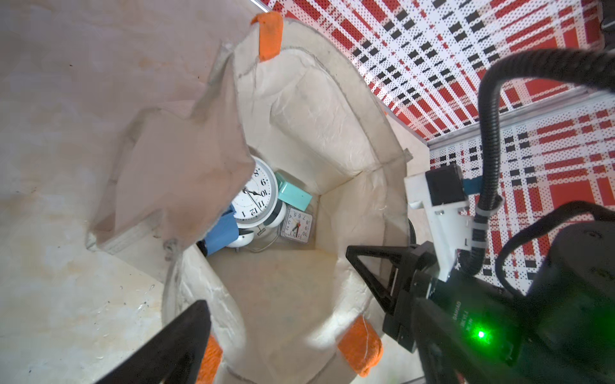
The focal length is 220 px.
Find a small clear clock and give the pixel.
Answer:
[296, 225]

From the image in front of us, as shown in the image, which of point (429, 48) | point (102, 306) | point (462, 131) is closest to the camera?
point (102, 306)

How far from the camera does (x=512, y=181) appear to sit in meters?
0.68

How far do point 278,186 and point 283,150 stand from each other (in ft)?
0.19

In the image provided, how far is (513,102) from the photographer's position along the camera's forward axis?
66.6cm

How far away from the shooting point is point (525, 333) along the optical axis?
14.6 centimetres

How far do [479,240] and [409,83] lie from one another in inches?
24.77

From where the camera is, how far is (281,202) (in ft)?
1.23

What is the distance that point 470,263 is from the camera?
18.0 centimetres

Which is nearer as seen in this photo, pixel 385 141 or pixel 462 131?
pixel 385 141

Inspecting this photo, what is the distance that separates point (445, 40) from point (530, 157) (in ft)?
1.47

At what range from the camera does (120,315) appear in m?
0.26

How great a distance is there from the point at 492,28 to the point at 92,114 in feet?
2.52

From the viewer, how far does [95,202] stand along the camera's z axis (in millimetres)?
261

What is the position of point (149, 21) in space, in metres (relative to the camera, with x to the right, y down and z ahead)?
(-0.247, -0.240, 0.328)

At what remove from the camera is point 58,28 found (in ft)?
0.87

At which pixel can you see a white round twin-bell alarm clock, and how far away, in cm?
(256, 199), 33.1 cm

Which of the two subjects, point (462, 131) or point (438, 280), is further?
point (462, 131)

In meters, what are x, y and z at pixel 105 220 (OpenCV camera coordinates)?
(-0.251, 0.035, 0.263)
